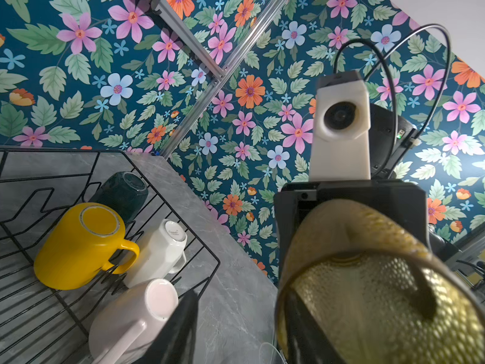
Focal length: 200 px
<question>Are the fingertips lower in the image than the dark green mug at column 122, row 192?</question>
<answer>Yes.</answer>
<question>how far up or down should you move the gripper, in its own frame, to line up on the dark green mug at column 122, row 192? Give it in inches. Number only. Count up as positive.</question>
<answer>-3.4</answer>
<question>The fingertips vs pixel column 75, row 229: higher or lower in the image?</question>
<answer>Lower.</answer>
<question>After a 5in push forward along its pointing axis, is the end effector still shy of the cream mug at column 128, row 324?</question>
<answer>No.</answer>
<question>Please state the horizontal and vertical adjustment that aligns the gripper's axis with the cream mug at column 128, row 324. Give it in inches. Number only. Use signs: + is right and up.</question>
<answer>(-5.4, -6.5)</answer>
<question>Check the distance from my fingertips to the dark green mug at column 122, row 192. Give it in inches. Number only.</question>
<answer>13.2</answer>
